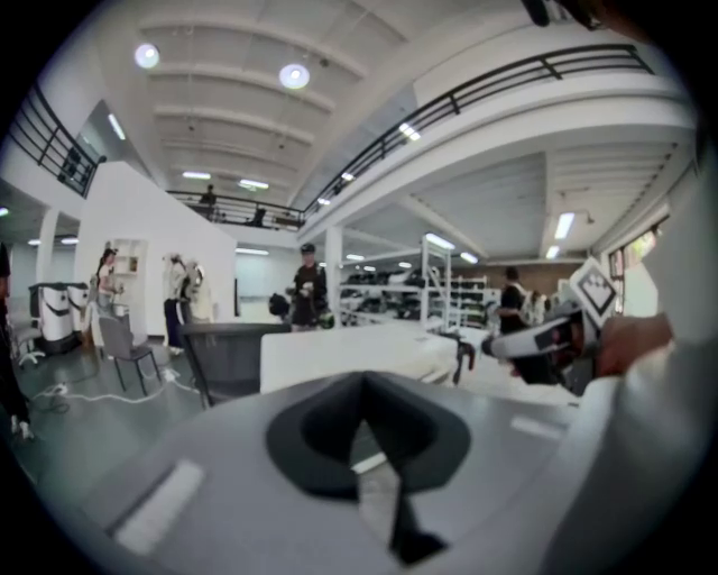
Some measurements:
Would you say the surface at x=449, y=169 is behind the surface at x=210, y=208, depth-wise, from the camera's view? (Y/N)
N
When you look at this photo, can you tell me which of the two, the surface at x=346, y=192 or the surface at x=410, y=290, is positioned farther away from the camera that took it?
The surface at x=346, y=192
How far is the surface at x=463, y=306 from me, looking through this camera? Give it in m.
5.96 metres
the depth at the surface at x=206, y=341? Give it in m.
0.53 metres
